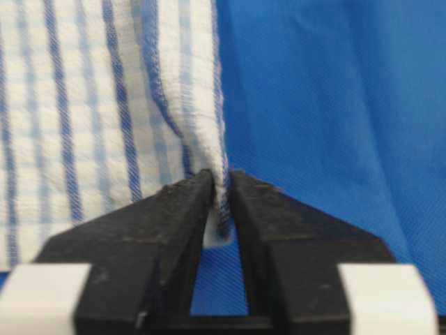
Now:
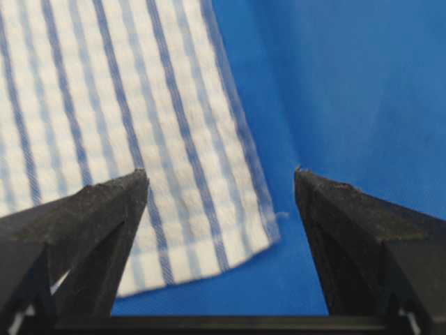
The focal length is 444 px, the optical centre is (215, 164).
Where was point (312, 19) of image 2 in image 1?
out of view
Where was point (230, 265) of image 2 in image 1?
hidden
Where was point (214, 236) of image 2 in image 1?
hidden
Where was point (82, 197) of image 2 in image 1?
on the gripper
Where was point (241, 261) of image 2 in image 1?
hidden
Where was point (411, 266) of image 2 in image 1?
on the gripper
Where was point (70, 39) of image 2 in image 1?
out of view
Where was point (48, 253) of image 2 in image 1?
on the gripper
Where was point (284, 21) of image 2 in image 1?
out of view
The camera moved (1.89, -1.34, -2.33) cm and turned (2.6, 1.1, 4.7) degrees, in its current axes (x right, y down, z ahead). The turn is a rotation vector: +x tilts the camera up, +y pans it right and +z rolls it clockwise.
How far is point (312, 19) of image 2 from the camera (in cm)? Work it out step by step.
Match in image 1: out of view, so can't triangulate
Estimated depth ≈ 22.4 cm
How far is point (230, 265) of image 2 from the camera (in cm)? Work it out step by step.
Match in image 1: hidden, so can't triangulate
Estimated depth ≈ 19.9 cm
